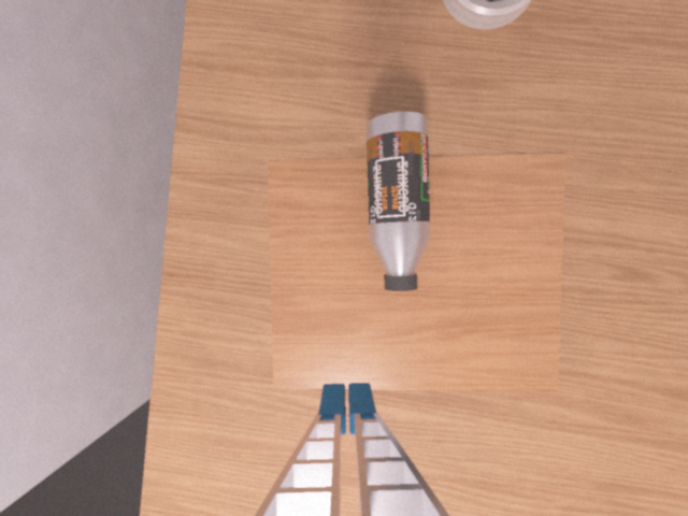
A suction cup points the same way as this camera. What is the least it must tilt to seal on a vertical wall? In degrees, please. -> 85
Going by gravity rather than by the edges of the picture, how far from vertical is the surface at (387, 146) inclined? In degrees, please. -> 67
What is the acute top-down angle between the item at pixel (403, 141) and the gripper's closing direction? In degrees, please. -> 89
